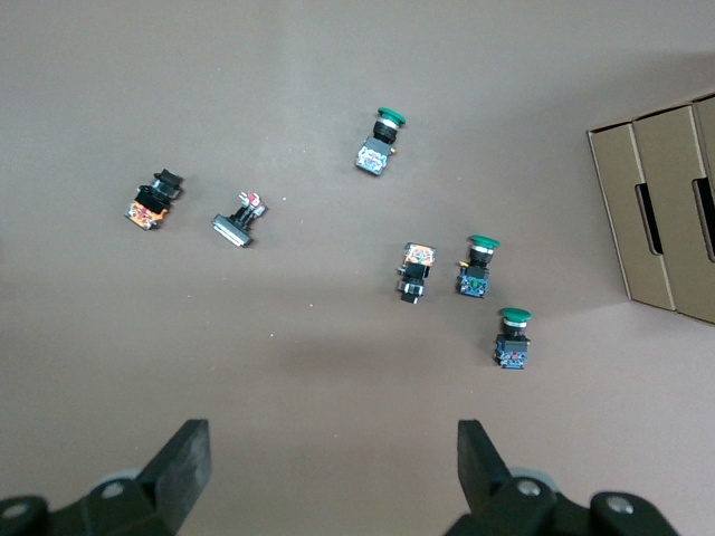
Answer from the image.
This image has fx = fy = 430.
distance from camera to the point at <494, 107> (inches)? No need to be exact. Number only.
22
distance from camera to the point at <150, 236> (inches)? No need to be exact. Number only.
22
distance from camera to the point at <288, 344> (inches)? No need to be exact. Number only.
23
distance from camera to the point at <564, 61> (inches)? No need to be exact. Number only.
22
distance from camera to the point at <340, 341> (inches)? No need to be exact. Number only.
23
distance from camera to the point at <403, 491> (inches)? No need to be exact. Number only.
24
What is the Euclidean distance between the point at <150, 236> and the point at <564, 61> (inches)? No need to be exact. Number only.
23
How far away does the point at <108, 455> sit from the point where this was shot (inches)? No need to be exact. Number only.
23
